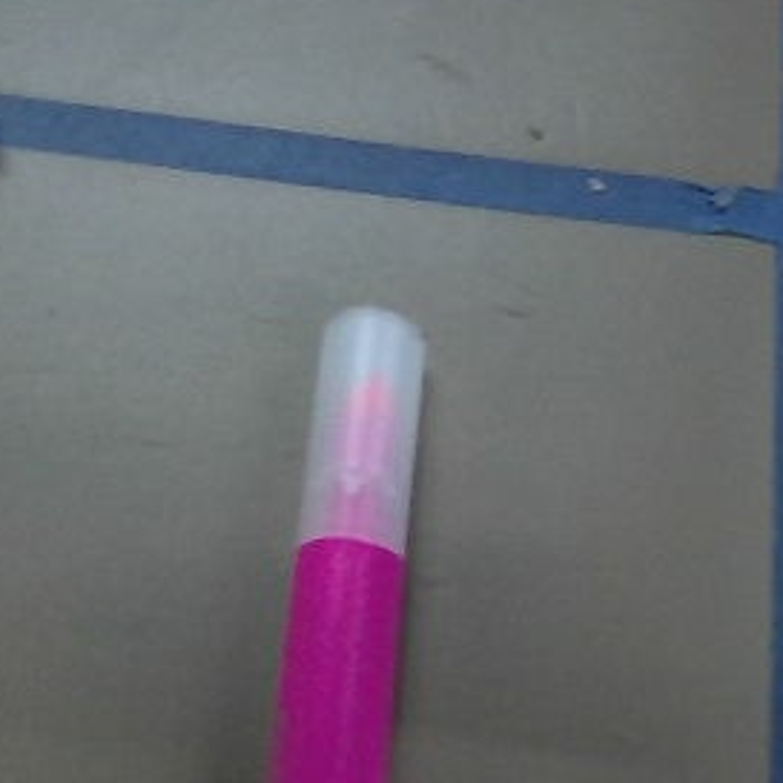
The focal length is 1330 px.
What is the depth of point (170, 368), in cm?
20.7
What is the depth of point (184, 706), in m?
0.185
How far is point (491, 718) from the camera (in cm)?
18.6
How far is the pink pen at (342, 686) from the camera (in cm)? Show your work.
Actual size ≈ 1.5 cm
Edge pixels: (283, 680), (391, 691)
Size in the image = sqrt((391 - 283)^2 + (691 - 680)^2) = 109 px
Distance from the camera = focal length * actual size / size in the image = 1330 * 1.5 / 109 = 18.3 cm
